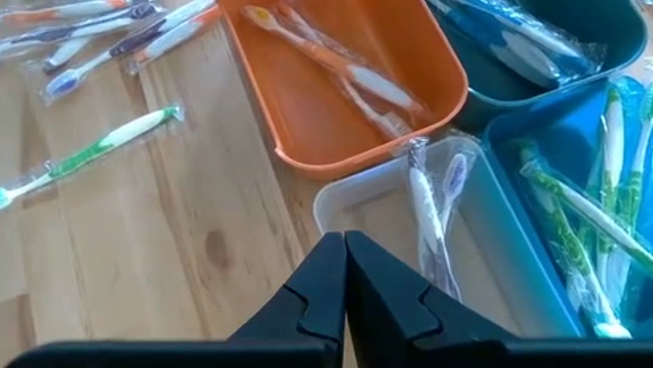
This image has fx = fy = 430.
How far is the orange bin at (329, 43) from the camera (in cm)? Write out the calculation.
True span ≈ 15.8 cm
Endpoints: (250, 75), (425, 5)
Apparent span = √((425 − 250)² + (75 − 5)²) = 188 px
Depth = focal length × true span ÷ apparent span = 430 × 15.8 ÷ 188 = 36.1 cm
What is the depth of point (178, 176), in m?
0.371
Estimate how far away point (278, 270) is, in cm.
34.7
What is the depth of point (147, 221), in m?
0.361
